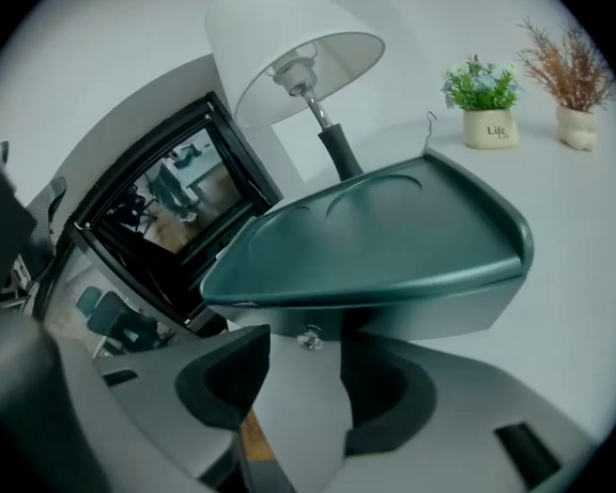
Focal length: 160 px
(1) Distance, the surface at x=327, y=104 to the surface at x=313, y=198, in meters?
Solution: 0.68m
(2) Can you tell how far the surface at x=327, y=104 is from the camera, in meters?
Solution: 0.56m
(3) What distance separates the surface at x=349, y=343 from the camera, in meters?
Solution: 0.08m
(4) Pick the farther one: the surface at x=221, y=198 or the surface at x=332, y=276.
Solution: The surface at x=221, y=198
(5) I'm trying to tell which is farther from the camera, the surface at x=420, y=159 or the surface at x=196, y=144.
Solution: The surface at x=196, y=144
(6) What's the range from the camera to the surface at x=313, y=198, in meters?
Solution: 0.18m
